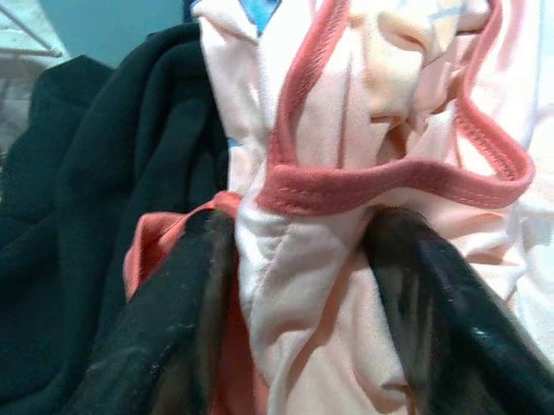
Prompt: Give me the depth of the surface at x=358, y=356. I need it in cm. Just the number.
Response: 8.3

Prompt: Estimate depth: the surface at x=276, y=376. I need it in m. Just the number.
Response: 0.079

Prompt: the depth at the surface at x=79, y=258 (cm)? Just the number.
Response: 12.0

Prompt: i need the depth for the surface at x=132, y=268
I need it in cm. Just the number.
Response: 8.4

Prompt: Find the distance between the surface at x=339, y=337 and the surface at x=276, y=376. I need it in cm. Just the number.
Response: 1.8

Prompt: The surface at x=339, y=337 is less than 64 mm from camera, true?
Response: no

